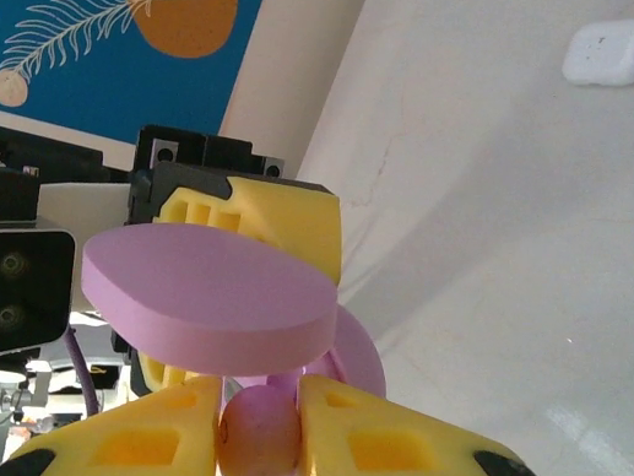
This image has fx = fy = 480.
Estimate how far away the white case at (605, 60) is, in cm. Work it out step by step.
Actual span ≈ 4.6 cm
Edge pixels: (605, 21), (605, 86)
Span in the image = 86 - 21 = 65 px
Distance from the camera = focal length × actual span / span in the image = 480 × 4.6 / 65 = 34.0 cm
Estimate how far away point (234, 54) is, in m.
0.725
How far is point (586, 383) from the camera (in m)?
0.324
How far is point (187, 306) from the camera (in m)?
0.074
